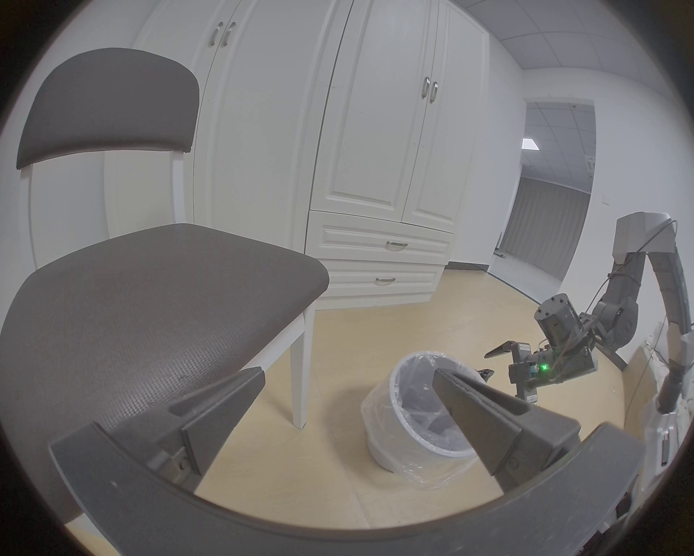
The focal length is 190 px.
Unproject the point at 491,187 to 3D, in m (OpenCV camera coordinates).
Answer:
(1.530, -0.968, 1.547)

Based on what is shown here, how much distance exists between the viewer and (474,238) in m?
1.791

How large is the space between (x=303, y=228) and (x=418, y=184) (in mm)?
518

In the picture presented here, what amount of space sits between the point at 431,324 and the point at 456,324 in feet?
0.589

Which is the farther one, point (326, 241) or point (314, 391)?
point (326, 241)

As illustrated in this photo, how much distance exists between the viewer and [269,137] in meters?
0.477

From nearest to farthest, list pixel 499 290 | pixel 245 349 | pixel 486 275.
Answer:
pixel 245 349, pixel 499 290, pixel 486 275

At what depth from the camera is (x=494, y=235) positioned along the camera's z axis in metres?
1.911

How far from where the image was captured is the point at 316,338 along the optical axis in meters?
0.709

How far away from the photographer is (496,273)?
2.177 meters

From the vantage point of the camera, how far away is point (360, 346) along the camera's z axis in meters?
0.708

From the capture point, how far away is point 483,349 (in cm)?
77.6

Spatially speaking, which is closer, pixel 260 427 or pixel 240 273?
pixel 240 273

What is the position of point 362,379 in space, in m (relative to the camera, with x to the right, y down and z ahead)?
(0.053, 0.326, 0.567)

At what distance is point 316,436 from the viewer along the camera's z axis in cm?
38.0

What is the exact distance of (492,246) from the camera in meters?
2.010

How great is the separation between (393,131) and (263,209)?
56.1 centimetres

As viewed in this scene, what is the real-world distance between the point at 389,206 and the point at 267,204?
472 mm

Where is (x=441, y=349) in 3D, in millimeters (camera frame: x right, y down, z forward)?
(421, 312, 748)

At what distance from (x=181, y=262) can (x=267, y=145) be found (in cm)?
52.7

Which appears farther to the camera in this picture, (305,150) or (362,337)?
(362,337)

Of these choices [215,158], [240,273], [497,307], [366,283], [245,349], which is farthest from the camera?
[497,307]

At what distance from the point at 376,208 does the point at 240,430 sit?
33.07 inches
